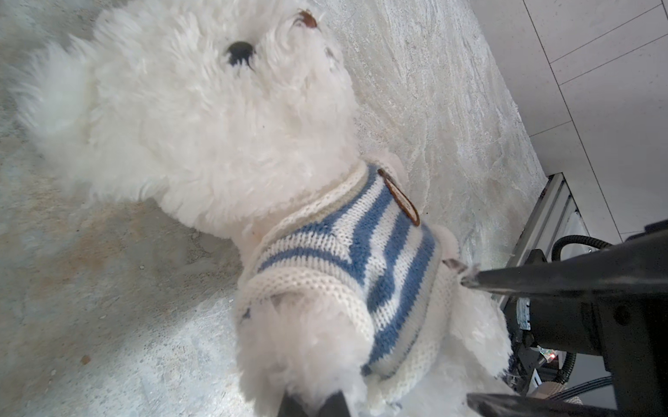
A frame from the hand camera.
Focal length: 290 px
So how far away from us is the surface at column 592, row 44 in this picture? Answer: 48.0 centimeters
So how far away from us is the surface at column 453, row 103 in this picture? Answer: 39.3 centimeters
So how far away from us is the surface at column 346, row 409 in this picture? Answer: 7.2 centimeters
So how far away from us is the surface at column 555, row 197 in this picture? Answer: 53.8 centimeters
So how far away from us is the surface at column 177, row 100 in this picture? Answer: 10.7 centimeters
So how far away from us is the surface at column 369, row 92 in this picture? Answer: 29.8 centimeters
